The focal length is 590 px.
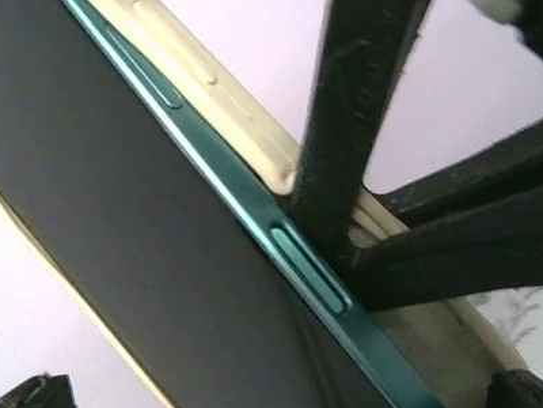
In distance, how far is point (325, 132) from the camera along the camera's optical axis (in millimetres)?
79

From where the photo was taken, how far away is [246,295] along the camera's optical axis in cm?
10.0

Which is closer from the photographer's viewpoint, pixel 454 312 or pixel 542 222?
pixel 542 222

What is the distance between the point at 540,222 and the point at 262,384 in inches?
2.43

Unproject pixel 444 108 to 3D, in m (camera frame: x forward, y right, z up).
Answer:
(0.519, 0.153, 0.085)

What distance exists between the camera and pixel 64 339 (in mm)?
403

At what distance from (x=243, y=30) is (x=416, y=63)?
161mm

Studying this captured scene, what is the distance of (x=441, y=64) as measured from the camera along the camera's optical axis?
0.512 metres

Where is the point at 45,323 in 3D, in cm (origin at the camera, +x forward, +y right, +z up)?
(39.6, -15.3, -8.0)

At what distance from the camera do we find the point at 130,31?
0.091 meters

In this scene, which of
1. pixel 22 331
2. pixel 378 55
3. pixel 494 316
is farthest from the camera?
pixel 494 316

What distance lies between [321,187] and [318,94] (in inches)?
0.67

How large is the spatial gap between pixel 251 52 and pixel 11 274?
22.7 centimetres

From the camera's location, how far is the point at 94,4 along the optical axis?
9.1cm

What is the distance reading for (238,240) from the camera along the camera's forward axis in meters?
0.093

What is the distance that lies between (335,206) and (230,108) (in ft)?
0.075

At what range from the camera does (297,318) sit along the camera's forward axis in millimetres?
95

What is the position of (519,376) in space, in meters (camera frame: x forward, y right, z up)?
(0.088, 0.037, -0.025)

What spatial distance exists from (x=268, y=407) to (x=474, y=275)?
0.177 ft

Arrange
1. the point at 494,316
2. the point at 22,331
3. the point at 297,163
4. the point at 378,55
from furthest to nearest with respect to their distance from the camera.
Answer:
the point at 494,316 → the point at 22,331 → the point at 297,163 → the point at 378,55

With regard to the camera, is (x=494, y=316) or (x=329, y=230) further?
(x=494, y=316)

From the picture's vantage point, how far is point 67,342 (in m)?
0.404

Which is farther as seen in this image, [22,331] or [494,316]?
[494,316]
